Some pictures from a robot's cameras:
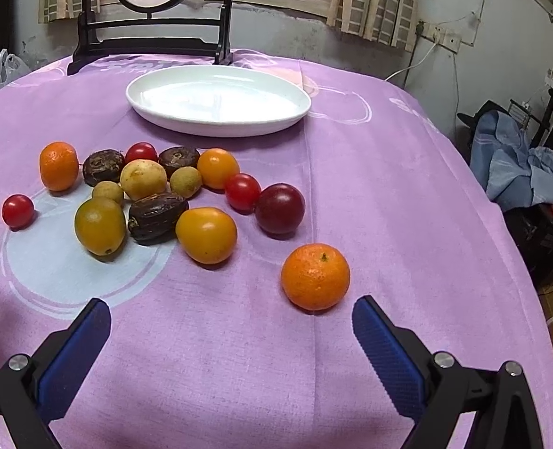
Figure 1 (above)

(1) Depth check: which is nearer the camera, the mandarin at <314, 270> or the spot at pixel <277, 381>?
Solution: The spot at pixel <277, 381>.
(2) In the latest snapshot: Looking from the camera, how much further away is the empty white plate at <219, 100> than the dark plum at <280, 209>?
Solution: 7 inches.
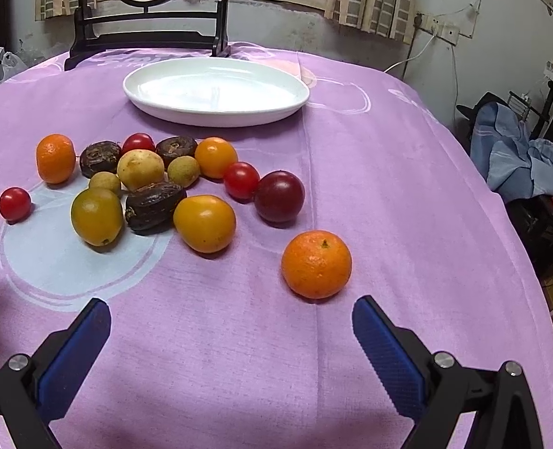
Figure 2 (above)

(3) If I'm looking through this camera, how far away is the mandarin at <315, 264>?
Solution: 7 inches.
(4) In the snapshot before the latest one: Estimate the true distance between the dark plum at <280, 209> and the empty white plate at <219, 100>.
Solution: 10 inches.
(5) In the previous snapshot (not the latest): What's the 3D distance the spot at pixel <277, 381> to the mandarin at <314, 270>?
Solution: 3 inches.
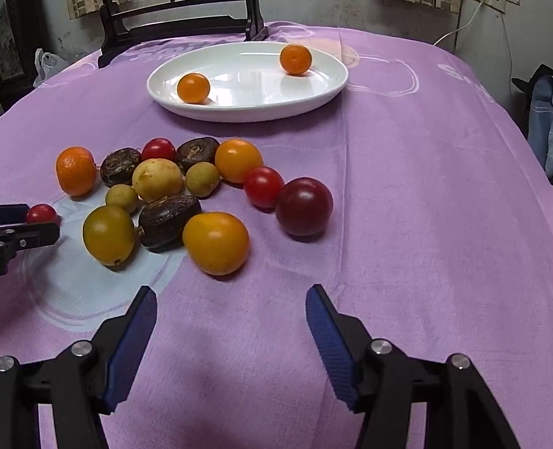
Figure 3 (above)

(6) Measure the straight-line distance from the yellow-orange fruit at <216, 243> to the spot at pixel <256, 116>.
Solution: 6 inches.
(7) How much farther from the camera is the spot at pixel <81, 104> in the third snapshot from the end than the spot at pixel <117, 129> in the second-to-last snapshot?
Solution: 2 inches.
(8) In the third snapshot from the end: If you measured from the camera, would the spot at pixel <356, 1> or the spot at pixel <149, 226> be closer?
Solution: The spot at pixel <149, 226>.
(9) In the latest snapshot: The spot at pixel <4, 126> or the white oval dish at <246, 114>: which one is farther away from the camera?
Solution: The spot at pixel <4, 126>.
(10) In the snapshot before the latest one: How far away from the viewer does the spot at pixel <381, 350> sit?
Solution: 3 inches.
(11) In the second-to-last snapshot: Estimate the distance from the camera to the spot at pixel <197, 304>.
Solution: 6 inches.
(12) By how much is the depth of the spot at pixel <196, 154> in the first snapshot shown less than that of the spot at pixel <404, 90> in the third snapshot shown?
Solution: 3 inches.
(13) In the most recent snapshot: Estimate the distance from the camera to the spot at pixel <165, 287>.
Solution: 7 inches.
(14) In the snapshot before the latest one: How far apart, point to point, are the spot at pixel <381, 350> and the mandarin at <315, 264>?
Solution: 3 inches.
